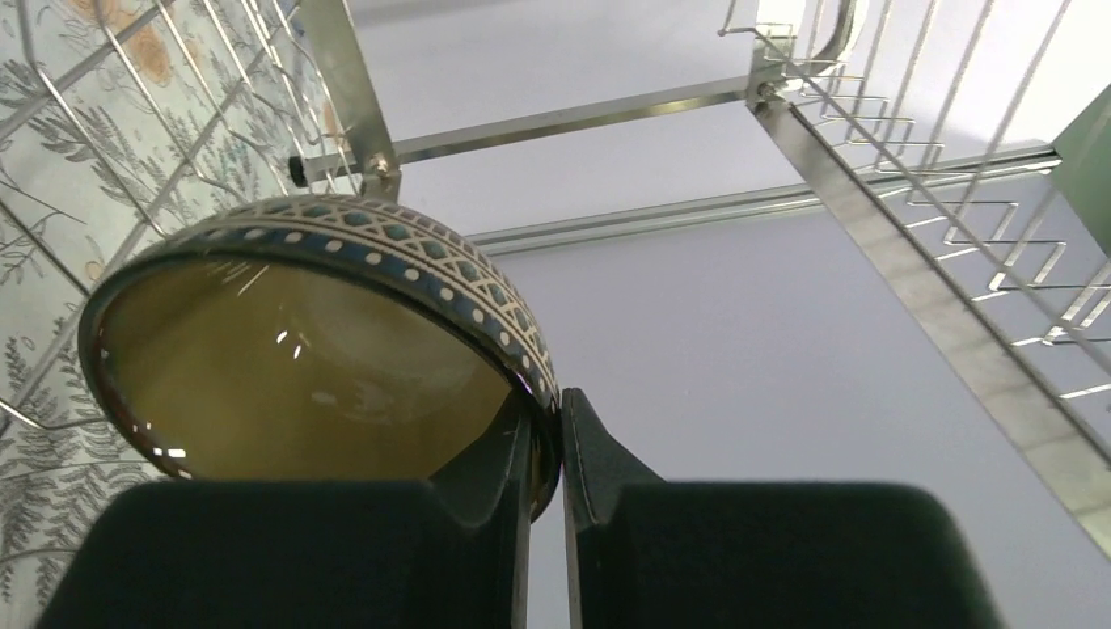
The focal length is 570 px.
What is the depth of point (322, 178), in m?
0.429
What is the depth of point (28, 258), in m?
0.187
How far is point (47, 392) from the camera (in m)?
0.186
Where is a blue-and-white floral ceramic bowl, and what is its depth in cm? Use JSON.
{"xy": [311, 341], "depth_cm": 17.4}
